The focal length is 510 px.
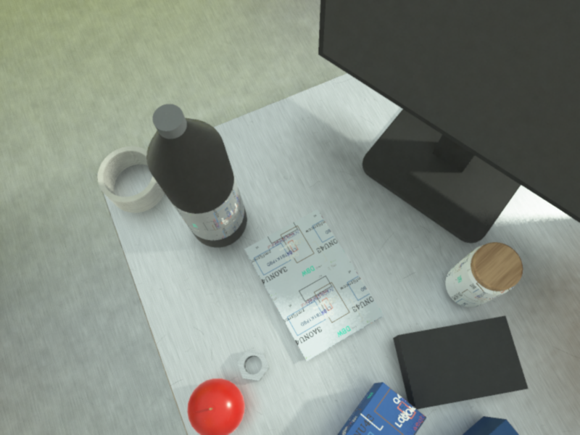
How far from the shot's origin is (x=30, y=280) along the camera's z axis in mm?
1655

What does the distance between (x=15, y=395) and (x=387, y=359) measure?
1.324 meters

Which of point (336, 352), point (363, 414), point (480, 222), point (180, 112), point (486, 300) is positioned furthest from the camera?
point (480, 222)

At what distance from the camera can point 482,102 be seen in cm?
61.5

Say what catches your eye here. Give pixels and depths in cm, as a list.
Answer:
- nut (246, 358): 69.5 cm
- jar (484, 275): 61.6 cm
- book (313, 284): 73.1 cm
- bottle (196, 176): 54.1 cm

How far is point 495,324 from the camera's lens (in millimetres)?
680

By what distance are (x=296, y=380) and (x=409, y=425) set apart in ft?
0.551

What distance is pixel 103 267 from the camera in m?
1.663

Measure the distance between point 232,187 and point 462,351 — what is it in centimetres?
37.1

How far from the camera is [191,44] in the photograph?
194.3 cm

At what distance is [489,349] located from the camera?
26.35 inches

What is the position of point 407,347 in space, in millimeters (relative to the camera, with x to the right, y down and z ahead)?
(156, 173, 673)

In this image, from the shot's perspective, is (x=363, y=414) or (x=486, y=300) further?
(x=486, y=300)

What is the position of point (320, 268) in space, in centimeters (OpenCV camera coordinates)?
(4.5, 7.5, 73.9)

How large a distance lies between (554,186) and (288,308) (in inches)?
15.30

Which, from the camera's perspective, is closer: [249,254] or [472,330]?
[472,330]

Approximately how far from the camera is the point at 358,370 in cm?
70.5

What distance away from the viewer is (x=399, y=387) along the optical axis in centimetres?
69.7
